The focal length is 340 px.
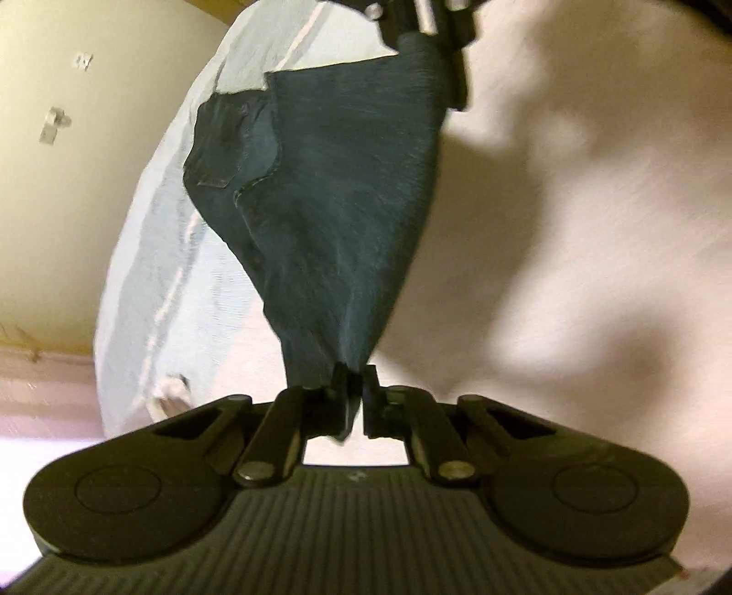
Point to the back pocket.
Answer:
[219,147]

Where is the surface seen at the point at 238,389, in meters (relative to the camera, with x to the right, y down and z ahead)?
(-0.174, 0.113, 0.431)

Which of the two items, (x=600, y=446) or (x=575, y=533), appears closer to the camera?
(x=575, y=533)

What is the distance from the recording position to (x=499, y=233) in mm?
259

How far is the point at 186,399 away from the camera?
0.518 metres

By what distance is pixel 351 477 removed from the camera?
65 mm

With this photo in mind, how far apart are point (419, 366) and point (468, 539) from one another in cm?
24.7

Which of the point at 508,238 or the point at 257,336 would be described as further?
the point at 257,336

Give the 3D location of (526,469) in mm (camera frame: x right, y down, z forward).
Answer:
(34, 35, 62)

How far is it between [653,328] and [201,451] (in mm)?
268

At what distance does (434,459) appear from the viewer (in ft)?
0.226

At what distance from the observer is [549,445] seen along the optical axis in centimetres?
6.8

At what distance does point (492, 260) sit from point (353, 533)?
248 millimetres

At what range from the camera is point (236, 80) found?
1.958 ft

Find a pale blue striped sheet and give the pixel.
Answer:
(173, 275)

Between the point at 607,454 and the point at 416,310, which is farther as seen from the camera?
the point at 416,310

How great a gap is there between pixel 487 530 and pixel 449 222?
0.880ft

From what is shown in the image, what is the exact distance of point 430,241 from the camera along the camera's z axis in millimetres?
296

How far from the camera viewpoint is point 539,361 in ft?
0.759
